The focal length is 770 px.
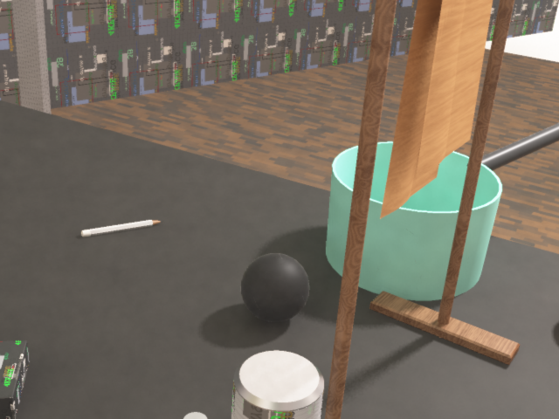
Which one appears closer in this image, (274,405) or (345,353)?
(274,405)

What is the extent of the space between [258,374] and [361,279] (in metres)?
0.355

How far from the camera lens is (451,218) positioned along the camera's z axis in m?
0.835

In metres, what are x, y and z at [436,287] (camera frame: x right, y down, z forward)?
(0.178, 0.089, 0.878)

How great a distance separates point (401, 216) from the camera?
2.741 feet

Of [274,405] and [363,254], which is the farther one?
[363,254]

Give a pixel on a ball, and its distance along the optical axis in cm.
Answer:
(274, 287), 78.3 cm

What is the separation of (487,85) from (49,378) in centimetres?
48.9

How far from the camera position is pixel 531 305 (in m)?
0.889

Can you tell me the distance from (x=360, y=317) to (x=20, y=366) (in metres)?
0.356

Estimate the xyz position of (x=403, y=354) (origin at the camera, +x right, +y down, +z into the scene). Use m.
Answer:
(0.128, 0.149, 0.791)

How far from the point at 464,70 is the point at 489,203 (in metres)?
0.292

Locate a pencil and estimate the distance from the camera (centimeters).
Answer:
[119, 228], 97.5 centimeters

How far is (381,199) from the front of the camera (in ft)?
3.397

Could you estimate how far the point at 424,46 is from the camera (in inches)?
22.31

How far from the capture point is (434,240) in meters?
0.845

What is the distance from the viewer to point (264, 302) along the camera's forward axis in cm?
78.7

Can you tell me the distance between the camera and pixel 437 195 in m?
1.019

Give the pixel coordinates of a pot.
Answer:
[422, 236]
